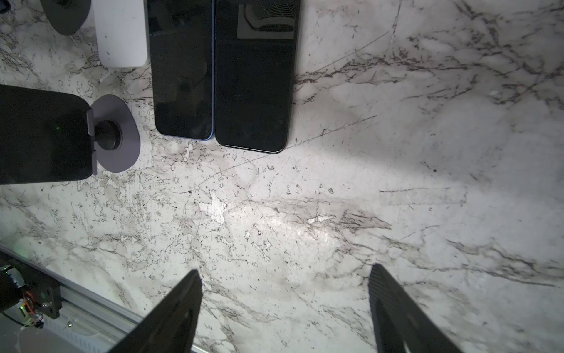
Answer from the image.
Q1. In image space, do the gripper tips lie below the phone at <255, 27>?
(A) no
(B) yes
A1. (B)

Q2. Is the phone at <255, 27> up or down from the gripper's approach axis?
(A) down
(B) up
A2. (B)

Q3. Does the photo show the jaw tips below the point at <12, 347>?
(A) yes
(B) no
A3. (B)

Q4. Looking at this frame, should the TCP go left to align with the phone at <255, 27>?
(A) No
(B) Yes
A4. (B)

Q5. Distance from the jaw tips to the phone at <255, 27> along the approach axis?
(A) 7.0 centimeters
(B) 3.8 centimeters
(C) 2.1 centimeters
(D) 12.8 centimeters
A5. (D)

